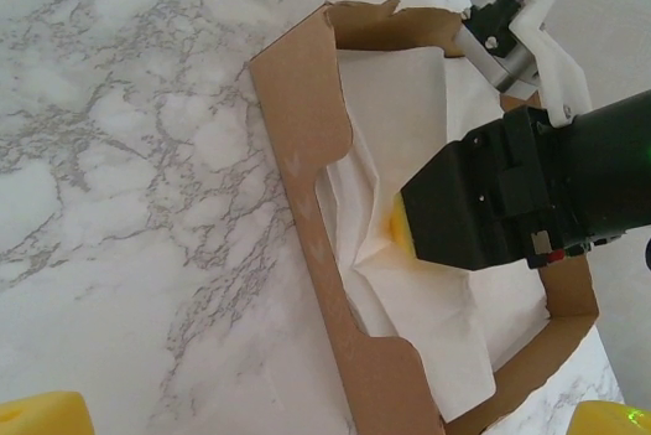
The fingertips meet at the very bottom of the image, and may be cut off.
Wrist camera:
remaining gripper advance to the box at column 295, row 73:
0.164 metres
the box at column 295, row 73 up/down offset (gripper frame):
0.043 metres up
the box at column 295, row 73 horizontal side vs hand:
left
